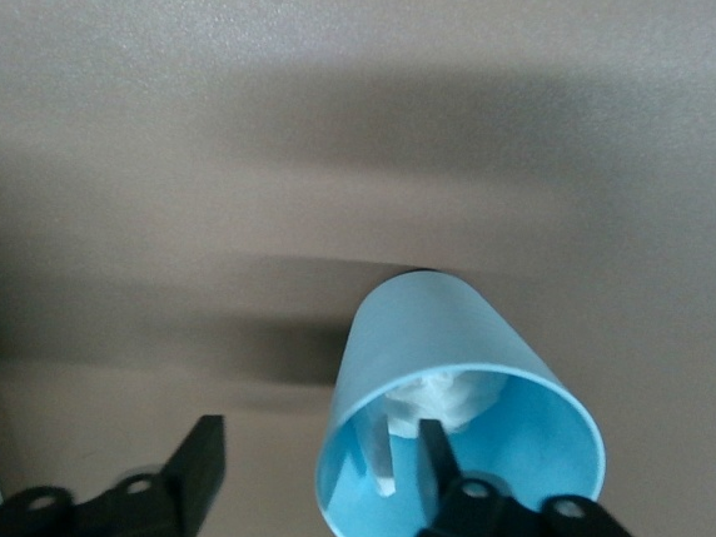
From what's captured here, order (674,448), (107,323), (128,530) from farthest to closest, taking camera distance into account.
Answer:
(674,448) → (107,323) → (128,530)

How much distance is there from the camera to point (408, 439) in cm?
17.9

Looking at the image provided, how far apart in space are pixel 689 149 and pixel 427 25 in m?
0.106

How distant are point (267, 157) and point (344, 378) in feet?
0.281

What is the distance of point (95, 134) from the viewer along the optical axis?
0.171 m

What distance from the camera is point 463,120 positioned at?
0.564 ft

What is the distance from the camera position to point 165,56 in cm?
16.2

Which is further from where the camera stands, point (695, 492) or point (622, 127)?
point (695, 492)

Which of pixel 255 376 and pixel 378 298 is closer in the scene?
pixel 378 298

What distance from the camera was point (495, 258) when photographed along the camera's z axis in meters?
0.192

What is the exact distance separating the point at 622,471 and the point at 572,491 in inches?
4.95

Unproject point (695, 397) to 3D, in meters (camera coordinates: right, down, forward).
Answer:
(0.153, 0.059, 0.220)

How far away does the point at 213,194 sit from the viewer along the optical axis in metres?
0.180

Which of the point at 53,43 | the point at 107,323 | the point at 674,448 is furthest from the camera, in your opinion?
the point at 674,448

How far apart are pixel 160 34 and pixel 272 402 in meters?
0.152

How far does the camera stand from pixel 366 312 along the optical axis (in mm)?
179

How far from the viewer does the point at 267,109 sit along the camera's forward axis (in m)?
0.169

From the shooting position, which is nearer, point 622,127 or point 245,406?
point 622,127

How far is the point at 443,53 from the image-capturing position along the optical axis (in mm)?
163

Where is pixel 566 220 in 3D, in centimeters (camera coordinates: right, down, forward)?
(8.0, -1.8, 18.7)

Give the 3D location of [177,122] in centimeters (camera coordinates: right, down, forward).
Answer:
(-6.4, -5.2, 17.0)

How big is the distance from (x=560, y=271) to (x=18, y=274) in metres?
0.217

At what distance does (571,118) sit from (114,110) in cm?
16.1
